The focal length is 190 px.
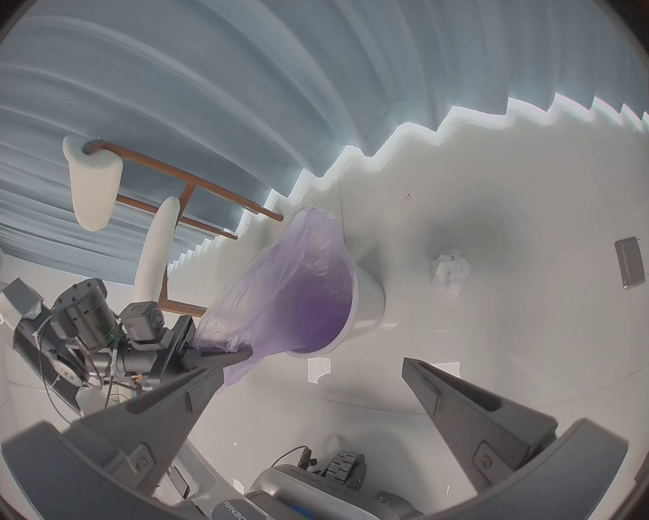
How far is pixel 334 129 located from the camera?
59.2 cm

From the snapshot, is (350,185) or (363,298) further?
(350,185)

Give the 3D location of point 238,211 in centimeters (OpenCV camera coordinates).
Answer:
(-43.6, -25.4, 93.7)

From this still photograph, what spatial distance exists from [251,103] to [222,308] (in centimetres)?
50.0

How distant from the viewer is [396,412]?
0.39 m

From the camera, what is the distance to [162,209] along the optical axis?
450 millimetres

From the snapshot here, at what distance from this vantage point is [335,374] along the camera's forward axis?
506 mm

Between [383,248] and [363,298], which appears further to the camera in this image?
[383,248]

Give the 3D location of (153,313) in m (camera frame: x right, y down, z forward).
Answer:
(-0.160, 0.048, 0.139)

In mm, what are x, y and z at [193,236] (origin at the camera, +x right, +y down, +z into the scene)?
(-817, -154, 1069)

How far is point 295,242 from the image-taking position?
0.722ft

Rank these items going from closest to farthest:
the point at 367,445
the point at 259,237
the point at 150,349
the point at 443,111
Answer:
the point at 150,349 < the point at 367,445 < the point at 443,111 < the point at 259,237

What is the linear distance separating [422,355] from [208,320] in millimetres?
452

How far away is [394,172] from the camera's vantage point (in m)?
0.57

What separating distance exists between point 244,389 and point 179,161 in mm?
936

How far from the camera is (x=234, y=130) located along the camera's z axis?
51.5cm

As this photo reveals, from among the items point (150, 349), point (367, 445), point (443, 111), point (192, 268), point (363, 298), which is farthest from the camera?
point (192, 268)

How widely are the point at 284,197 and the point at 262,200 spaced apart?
107 mm

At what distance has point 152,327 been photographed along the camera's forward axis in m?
0.13

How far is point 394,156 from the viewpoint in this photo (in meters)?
0.59

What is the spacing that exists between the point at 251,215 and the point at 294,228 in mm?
846

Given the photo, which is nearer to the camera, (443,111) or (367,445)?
(367,445)

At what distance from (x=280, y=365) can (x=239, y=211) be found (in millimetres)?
752
